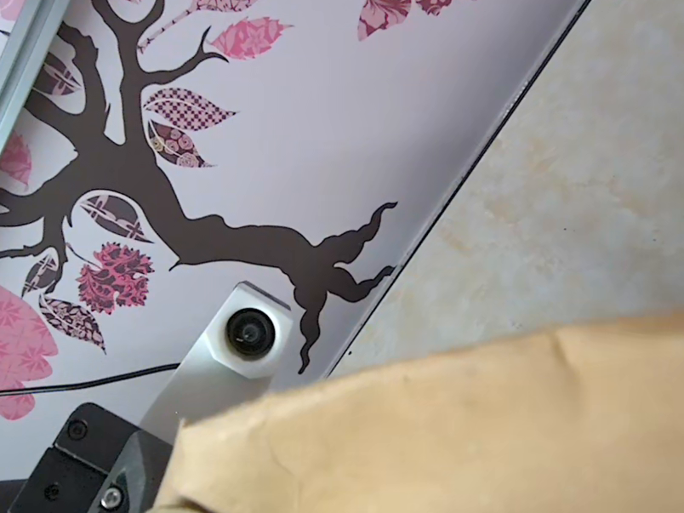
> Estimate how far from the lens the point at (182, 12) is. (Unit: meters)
0.547 meters
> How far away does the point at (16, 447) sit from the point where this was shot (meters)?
0.675 meters
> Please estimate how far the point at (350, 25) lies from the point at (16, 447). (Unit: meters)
0.604 meters
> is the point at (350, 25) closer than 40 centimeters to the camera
no
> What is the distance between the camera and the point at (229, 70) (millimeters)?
584 millimeters
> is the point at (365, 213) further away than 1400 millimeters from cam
no
